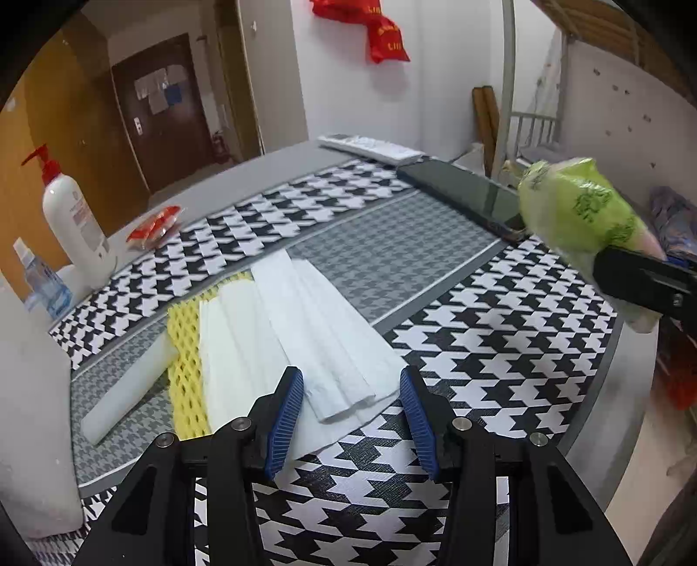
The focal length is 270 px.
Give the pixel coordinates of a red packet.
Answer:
(155, 222)

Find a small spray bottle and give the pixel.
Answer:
(42, 279)

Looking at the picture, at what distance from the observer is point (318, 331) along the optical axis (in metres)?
0.143

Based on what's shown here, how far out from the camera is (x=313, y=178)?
31.0 centimetres

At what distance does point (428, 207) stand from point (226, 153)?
3.584m

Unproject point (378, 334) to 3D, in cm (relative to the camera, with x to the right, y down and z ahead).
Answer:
(1.6, 1.7, 15.0)

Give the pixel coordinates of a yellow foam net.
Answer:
[185,366]

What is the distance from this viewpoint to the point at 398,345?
0.147m

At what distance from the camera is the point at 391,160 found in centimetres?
30.2

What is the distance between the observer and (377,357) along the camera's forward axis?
140 millimetres

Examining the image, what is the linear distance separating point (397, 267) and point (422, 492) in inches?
5.66

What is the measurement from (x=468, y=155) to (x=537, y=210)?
1.986 meters

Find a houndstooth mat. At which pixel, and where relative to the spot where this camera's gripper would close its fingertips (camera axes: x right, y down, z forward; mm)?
(492, 362), offset (80, -2, 3)

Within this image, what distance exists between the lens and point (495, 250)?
19.5 centimetres

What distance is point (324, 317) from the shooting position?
0.496 feet

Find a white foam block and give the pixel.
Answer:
(31,405)

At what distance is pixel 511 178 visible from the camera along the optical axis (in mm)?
1006

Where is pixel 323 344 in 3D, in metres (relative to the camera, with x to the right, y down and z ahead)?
(-0.014, 0.021, 0.138)

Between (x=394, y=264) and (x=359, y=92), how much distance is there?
1.351m

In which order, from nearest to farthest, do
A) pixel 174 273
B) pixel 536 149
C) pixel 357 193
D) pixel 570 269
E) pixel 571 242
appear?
pixel 571 242, pixel 570 269, pixel 174 273, pixel 357 193, pixel 536 149

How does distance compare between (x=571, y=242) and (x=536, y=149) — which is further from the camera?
(x=536, y=149)

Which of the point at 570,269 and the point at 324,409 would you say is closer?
the point at 324,409

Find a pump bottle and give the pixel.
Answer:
(74, 222)
